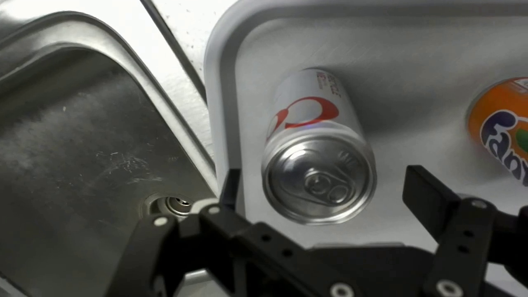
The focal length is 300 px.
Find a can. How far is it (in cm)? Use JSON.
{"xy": [318, 159], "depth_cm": 14.1}
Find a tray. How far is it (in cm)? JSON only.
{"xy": [417, 54], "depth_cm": 21.0}
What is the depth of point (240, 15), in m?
0.194
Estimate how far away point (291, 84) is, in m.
0.203
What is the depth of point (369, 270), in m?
0.087
